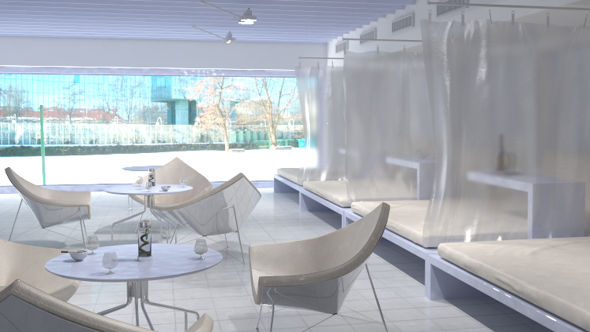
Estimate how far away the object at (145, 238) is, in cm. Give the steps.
Edges: (143, 219), (144, 257)
True span ≈ 18.0 cm
Span in pixels = √((144 - 143)² + (257 - 219)²) = 38 px
Focal length ≈ 700 px
Distance = focal length · true span / span in pixels = 700 · 18.0 / 38 = 331.6 cm
